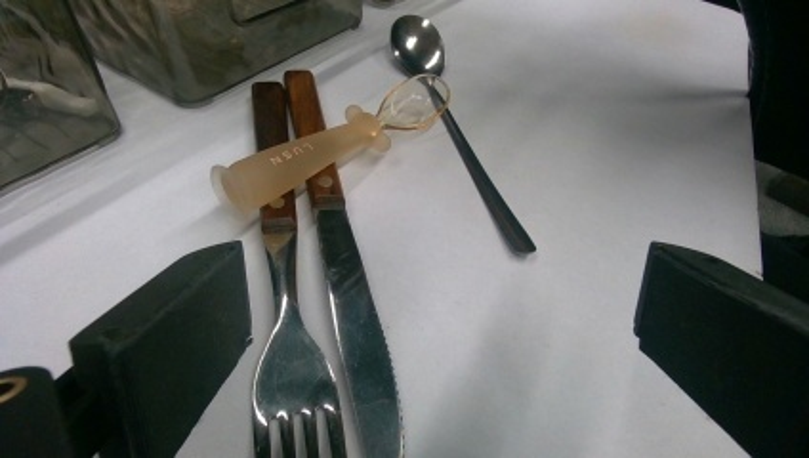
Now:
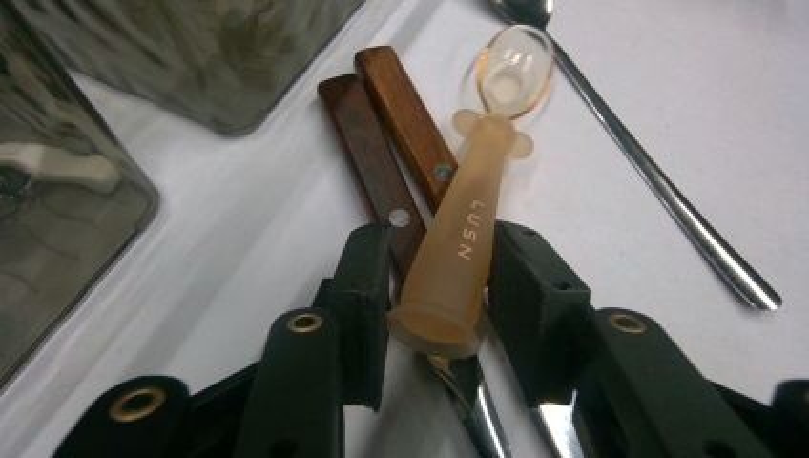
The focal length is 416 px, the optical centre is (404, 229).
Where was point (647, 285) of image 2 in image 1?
[445, 231]
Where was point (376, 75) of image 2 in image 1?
[293, 84]
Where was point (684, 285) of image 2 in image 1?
[473, 235]
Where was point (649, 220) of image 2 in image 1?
[463, 196]
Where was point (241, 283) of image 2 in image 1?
[156, 183]
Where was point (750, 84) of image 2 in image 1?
[575, 135]
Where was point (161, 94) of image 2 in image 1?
[145, 73]
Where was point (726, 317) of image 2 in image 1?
[497, 258]
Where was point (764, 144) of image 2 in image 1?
[570, 169]
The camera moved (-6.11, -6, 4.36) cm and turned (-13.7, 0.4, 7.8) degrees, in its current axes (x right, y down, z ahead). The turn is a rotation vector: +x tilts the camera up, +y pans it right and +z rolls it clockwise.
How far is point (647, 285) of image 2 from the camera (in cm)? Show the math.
In image 1: (445, 231)
Lens distortion: small
Corrected for the turn = (445, 231) rotated by (13.7, -0.4, -7.8) degrees = (436, 124)
Parallax in x = 436 - 647 = -211 px
Pixels from centre = 436 - 404 = 32 px
Depth = (focal length * move right - pixels from centre * move ahead) / parallax = (416 * (-6.11) - 32 * 4.36) / (-211) = (-2541.76 - 139.52) / (-211) = -2681.28 / (-211) = 12.7 cm
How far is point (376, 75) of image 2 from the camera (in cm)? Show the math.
In image 1: (293, 84)
Lens distortion: small
Corrected for the turn = (293, 84) rotated by (13.7, -0.4, -7.8) degrees = (248, -21)
Parallax in x = 248 - 376 = -128 px
Pixels from centre = 248 - 404 = -156 px
Depth = (focal length * move right - pixels from centre * move ahead) / parallax = (416 * (-6.11) - (-156) * 4.36) / (-128) = (-2541.76 - (-680.16)) / (-128) = -1861.6 / (-128) = 14.5 cm
